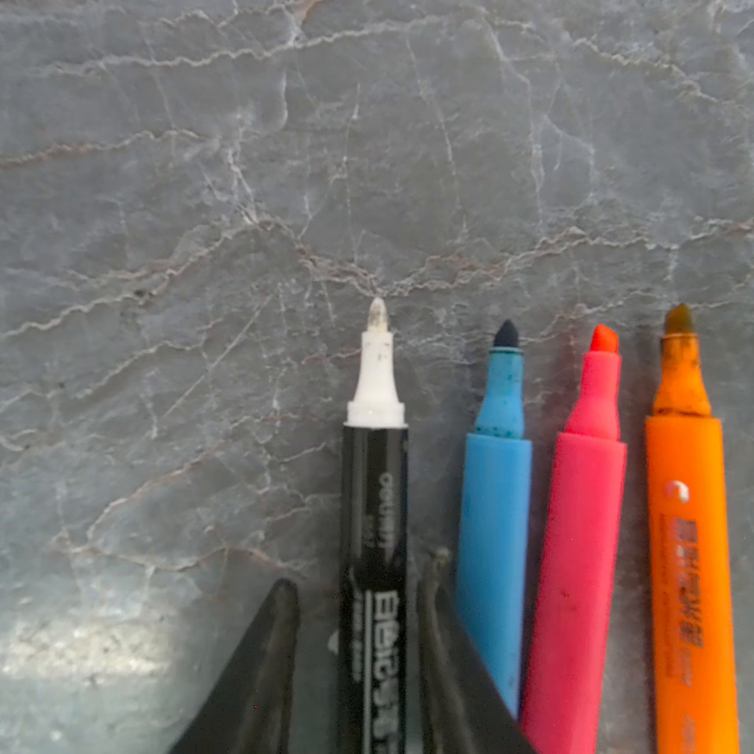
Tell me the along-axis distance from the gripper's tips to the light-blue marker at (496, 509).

about 6 mm

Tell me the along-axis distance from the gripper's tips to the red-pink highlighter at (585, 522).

about 8 mm

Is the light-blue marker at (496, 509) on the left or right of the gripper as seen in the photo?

right

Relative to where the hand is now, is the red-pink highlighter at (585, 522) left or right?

right

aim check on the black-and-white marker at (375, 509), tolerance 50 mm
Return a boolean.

true

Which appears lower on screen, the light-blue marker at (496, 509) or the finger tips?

the finger tips

